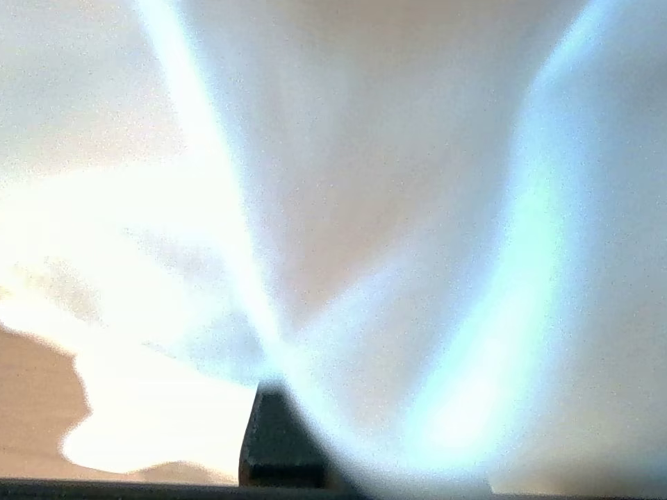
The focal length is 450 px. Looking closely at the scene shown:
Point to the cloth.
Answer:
[377, 209]

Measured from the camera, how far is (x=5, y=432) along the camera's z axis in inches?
30.65

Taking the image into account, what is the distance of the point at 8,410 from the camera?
79.0 cm

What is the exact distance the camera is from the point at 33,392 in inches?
31.40

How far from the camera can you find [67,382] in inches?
31.37
